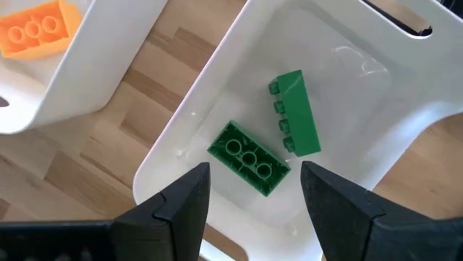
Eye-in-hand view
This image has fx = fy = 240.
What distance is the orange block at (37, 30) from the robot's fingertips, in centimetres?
Approximately 22.5 centimetres.

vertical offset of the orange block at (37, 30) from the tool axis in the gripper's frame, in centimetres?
For the arm to point straight at the orange block at (37, 30), its up/down shift in the tool frame is 6.6 centimetres up.

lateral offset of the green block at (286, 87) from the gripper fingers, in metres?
For the green block at (286, 87): 0.029 metres to the right.

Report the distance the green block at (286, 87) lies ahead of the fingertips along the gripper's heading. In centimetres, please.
About 8.7 centimetres, forward only.

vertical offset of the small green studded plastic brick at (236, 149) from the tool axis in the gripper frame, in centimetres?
In gripper coordinates, the vertical correction needed to align with the small green studded plastic brick at (236, 149) is 3.2 centimetres down.

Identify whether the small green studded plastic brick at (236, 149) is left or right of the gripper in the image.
Looks like left.

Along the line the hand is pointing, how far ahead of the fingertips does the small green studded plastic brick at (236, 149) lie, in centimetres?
It's 9.0 centimetres.

